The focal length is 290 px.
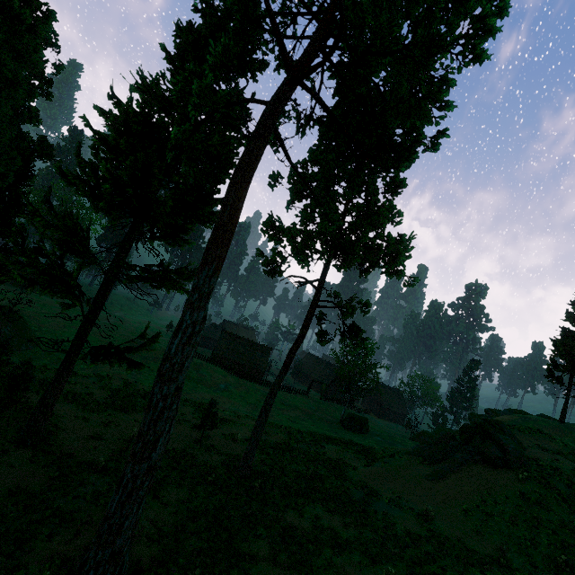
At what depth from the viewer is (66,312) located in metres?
53.6

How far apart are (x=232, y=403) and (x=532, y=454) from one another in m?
32.3

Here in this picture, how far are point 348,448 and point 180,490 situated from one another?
67.0ft

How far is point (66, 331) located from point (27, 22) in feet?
136

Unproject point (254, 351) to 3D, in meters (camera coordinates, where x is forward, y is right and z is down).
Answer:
(66.81, -7.62, 14.93)

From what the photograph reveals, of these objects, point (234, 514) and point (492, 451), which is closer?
point (234, 514)

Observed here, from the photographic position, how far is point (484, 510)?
58.6 ft

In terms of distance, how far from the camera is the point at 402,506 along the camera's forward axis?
18812mm

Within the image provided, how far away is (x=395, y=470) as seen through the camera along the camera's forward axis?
24.6m

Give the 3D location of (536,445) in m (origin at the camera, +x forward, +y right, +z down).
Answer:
(25.61, 22.21, 14.05)

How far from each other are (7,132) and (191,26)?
1191cm

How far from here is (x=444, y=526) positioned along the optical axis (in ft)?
56.5

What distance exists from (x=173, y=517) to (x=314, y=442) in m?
20.7

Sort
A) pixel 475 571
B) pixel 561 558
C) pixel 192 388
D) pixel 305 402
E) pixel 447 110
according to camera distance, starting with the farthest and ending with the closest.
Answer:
pixel 305 402 → pixel 192 388 → pixel 561 558 → pixel 475 571 → pixel 447 110

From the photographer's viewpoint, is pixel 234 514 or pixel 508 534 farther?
pixel 508 534

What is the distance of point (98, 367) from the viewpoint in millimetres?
34375

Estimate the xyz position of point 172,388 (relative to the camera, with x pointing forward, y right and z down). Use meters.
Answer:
(9.41, -3.75, 3.31)

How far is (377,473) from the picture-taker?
2431 centimetres

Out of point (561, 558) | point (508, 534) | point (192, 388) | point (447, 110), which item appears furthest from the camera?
point (192, 388)

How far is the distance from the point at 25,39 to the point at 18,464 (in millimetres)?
20209

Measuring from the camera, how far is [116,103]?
56.1 feet

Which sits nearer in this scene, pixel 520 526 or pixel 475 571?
pixel 475 571

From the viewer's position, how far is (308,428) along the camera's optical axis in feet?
124
